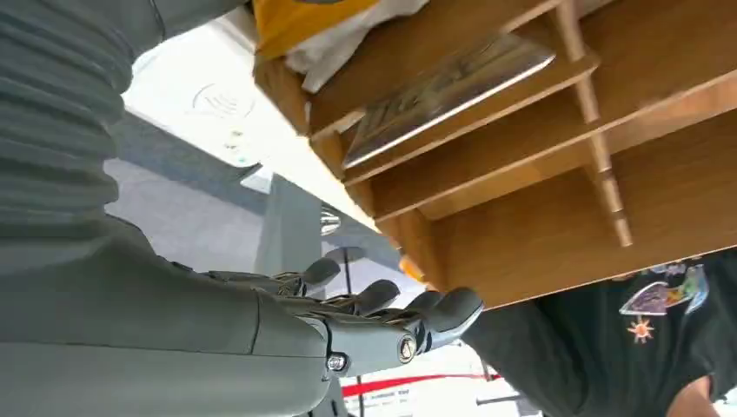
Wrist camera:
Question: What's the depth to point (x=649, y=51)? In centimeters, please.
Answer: 13.8

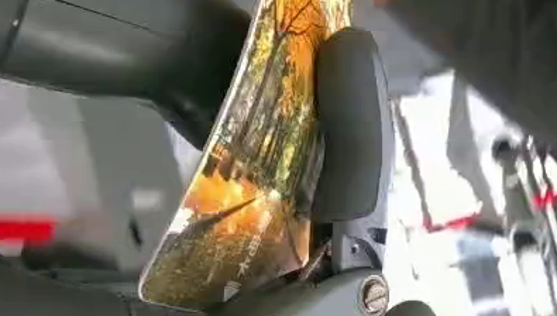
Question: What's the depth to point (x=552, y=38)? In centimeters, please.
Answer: 56.7

